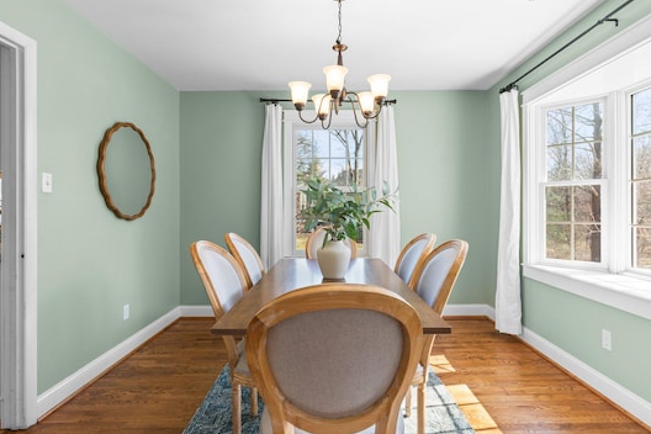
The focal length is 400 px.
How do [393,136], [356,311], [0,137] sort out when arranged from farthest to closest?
1. [393,136]
2. [0,137]
3. [356,311]

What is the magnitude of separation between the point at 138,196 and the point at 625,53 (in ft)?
11.9

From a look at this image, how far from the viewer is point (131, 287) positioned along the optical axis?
3455 mm

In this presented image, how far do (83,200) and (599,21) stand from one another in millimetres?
3464

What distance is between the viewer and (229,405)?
2455 mm

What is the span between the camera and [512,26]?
112 inches

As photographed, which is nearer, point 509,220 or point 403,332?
point 403,332

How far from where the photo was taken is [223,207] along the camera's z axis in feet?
14.5

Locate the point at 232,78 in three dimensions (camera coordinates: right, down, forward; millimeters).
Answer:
(-916, -1372, 3962)

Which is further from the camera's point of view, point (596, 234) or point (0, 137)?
point (596, 234)

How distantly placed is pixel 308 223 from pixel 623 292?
189 cm

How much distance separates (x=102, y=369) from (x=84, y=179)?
138cm

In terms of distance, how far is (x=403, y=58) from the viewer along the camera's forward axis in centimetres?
345

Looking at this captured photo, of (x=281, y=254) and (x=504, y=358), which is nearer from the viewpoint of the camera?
(x=504, y=358)

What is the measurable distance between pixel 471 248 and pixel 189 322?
10.2ft

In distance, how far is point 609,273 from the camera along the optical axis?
2913mm

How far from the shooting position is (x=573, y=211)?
324 centimetres

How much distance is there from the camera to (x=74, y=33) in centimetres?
265

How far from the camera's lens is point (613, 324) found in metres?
2.46

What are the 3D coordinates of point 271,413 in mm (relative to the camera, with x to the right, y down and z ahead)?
(-150, 554, 1149)

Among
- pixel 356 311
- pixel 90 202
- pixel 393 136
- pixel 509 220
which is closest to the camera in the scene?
pixel 356 311

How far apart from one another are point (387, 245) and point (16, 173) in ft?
10.3

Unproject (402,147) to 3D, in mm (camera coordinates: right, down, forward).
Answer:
(841, -759, 4341)
